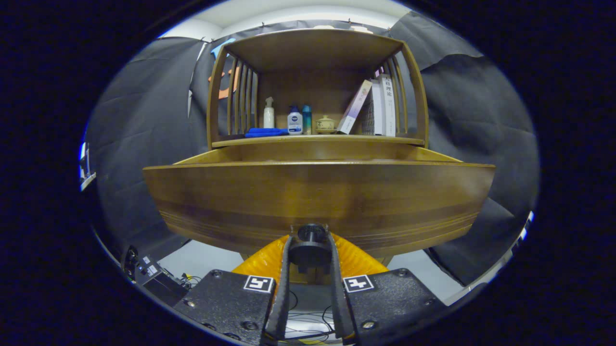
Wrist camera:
The white spray bottle at 268,113: more than 1300mm from the lens or not?
A. No B. Yes
A.

What's the depth to the small lidded pot at 326,124?
A. 1922mm B. 1040mm C. 563mm D. 3553mm
C.

Give the depth of point 232,205 relative to the camera.
A. 535mm B. 77mm C. 280mm D. 146mm
D.

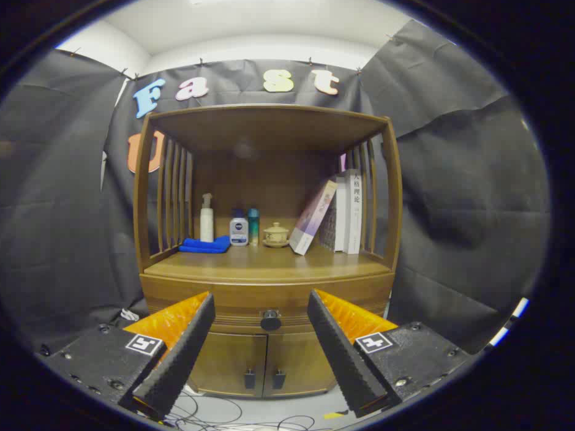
The folded blue cloth at 204,245: more than 1000mm from the lens or not?
A. No B. Yes
A.

What's the depth to the lidded ceramic cup at 275,234?
A. 247mm B. 151mm C. 405mm D. 664mm
D.

Give the depth of the white pump bottle at 206,218 relative to the camera.
A. 622mm B. 412mm C. 939mm
A.

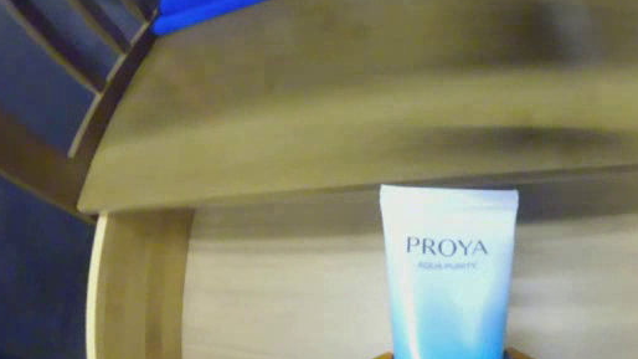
Point 276,323: more than 500mm from the lens or not?
A. Yes B. No
B.

What's the depth to the open drawer at 145,332?
A. 899mm B. 498mm C. 153mm D. 276mm
D.

Give the depth of point 263,250 relative to the camera.
A. 316mm B. 569mm
A.

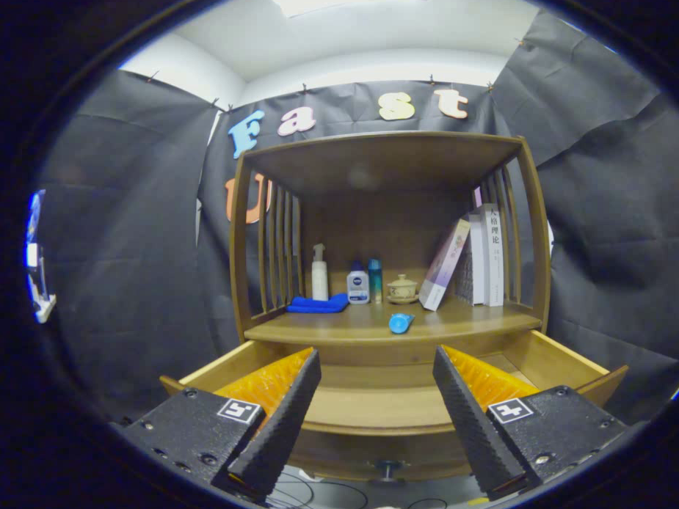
The pulled-out drawer at 374,401: more than 700mm from the lens or not?
A. Yes B. No
B.

What's the depth to point 264,141?
A. 4690mm B. 539mm C. 2280mm D. 1109mm
D.

Give the depth of point 340,108 relative to the camera.
A. 1676mm B. 2727mm C. 1030mm
C.

